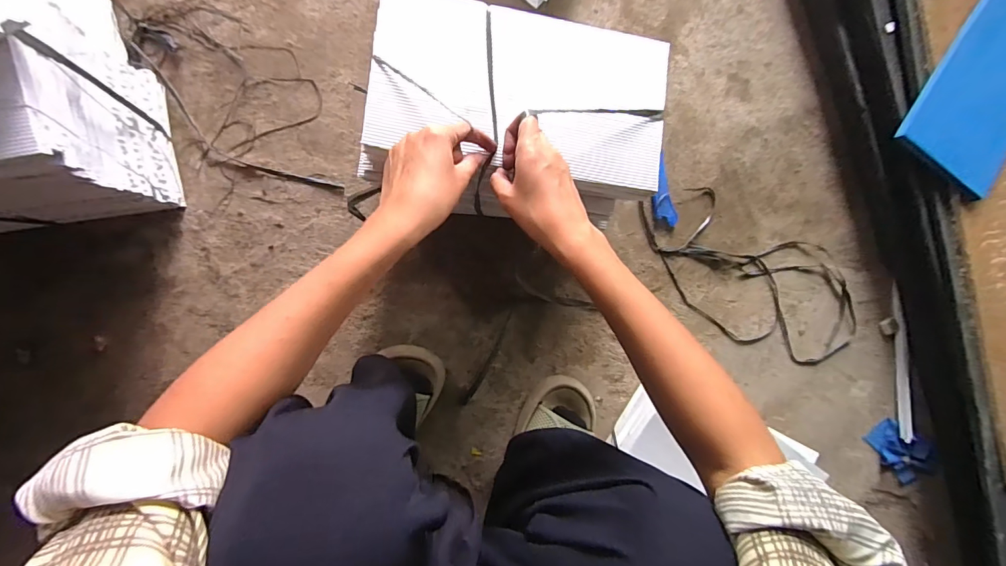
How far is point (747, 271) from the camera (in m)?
0.65
